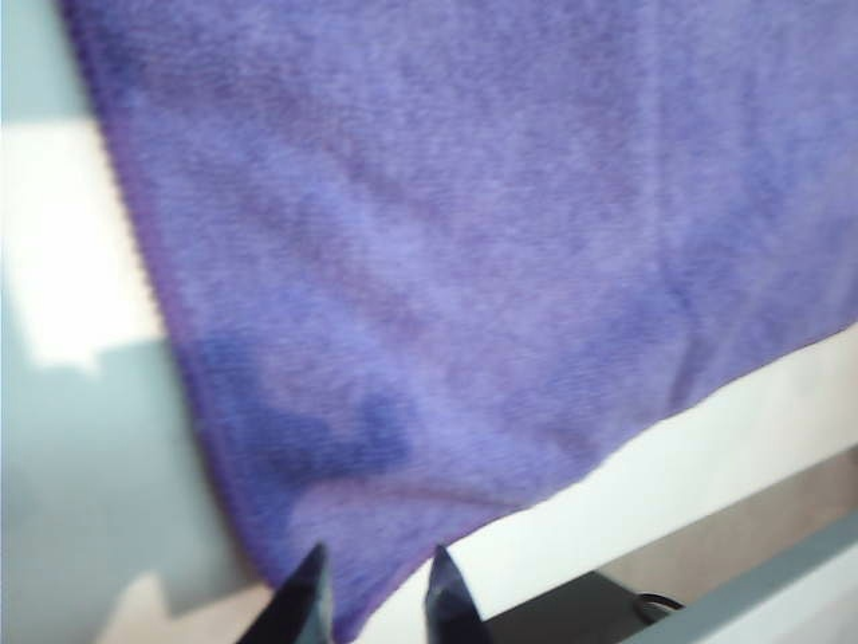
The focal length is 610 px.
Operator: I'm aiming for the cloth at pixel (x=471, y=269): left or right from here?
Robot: That's right.
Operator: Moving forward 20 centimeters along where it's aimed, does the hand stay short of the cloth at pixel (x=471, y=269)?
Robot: nope
